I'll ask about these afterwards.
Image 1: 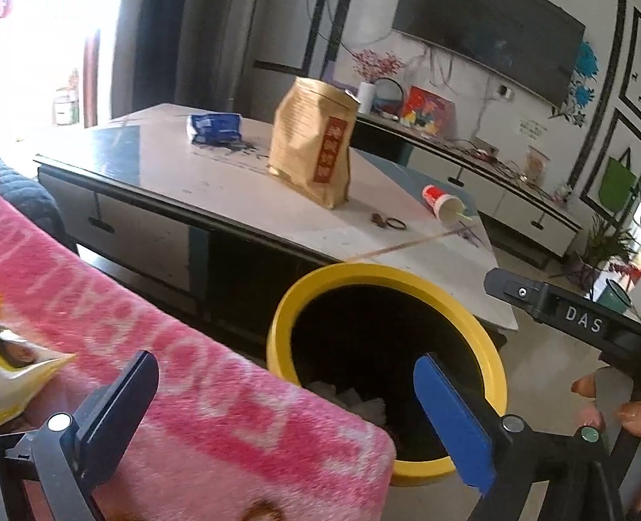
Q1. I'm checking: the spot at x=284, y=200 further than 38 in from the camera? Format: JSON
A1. {"value": false}

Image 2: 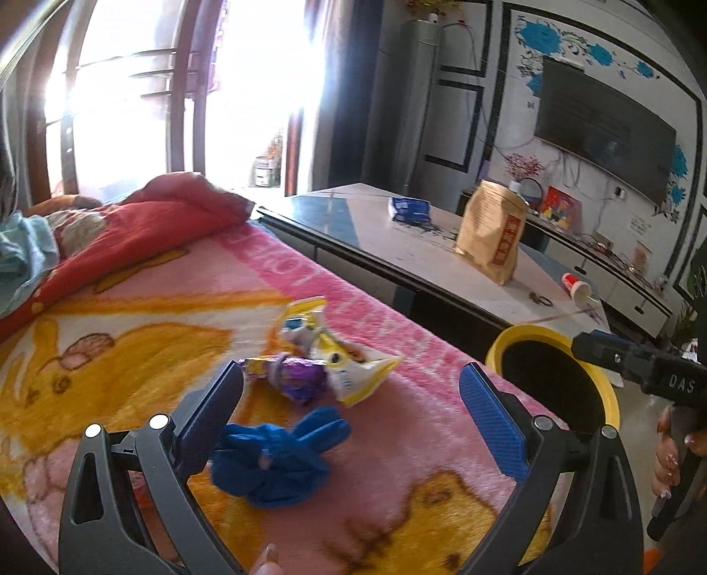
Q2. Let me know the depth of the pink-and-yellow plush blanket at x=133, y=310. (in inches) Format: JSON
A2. {"value_in": 9.5}

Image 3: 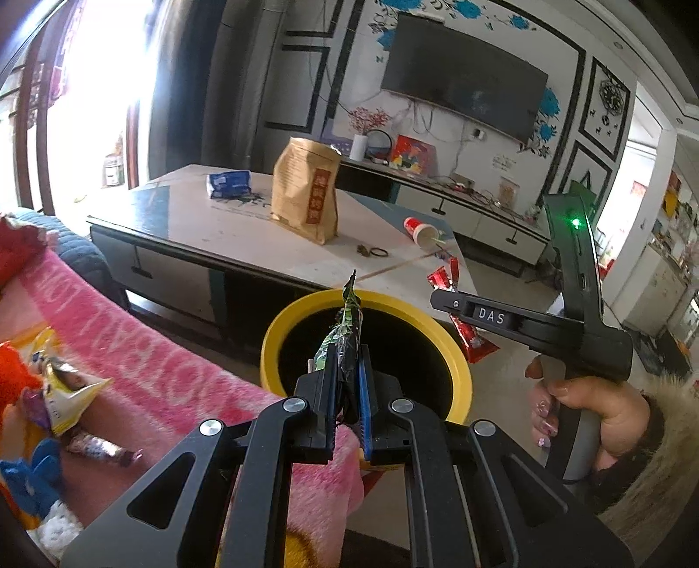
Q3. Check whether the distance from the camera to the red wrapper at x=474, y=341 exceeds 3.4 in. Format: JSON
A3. {"value": true}

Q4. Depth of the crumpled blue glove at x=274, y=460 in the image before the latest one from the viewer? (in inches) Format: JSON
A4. {"value_in": 5.3}

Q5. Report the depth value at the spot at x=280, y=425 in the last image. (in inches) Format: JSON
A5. {"value_in": 2.6}

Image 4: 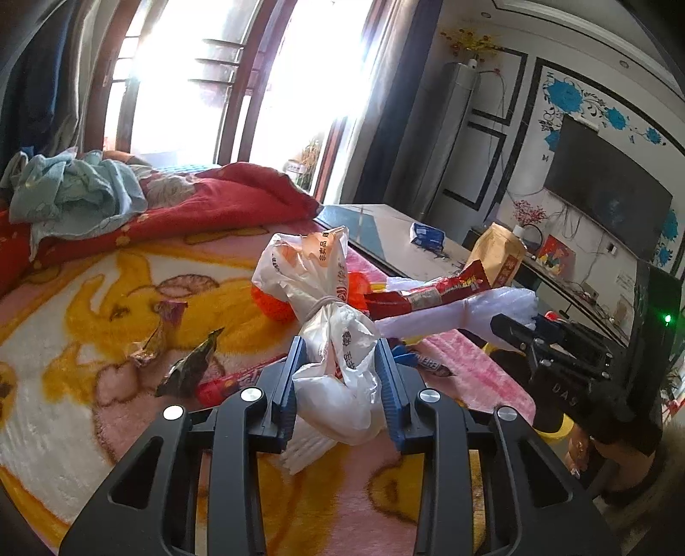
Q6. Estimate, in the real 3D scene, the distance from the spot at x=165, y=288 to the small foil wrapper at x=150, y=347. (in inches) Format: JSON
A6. {"value_in": 4.0}

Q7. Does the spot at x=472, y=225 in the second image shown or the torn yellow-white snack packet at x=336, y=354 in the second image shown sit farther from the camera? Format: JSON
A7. {"value": "spot at x=472, y=225 in the second image shown"}

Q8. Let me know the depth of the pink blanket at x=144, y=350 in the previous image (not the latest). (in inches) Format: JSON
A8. {"value_in": 7.6}

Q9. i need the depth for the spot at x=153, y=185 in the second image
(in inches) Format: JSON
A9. {"value_in": 16.2}

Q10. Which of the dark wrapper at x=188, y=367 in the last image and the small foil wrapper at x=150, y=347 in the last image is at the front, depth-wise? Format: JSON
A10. {"value": "dark wrapper"}

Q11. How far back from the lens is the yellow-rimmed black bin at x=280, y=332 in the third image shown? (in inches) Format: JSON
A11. {"value_in": 13.0}

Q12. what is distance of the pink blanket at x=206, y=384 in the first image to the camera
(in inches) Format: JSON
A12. {"value_in": 6.9}

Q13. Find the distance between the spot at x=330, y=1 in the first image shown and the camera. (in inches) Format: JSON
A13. {"value_in": 64.6}

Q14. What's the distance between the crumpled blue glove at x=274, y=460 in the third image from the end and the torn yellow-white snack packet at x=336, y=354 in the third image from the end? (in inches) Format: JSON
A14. {"value_in": 3.7}

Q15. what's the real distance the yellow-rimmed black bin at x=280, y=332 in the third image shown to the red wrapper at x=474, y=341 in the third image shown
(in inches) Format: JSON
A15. {"value_in": 9.0}

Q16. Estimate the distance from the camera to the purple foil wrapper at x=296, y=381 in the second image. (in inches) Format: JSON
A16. {"value_in": 7.2}

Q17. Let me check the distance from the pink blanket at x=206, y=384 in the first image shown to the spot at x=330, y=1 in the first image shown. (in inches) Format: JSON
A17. {"value_in": 92.7}

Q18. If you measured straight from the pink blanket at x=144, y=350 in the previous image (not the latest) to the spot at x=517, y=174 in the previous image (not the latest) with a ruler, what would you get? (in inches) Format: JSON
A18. {"value_in": 97.3}

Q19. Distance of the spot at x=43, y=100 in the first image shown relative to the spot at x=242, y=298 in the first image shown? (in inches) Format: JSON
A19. {"value_in": 108.3}

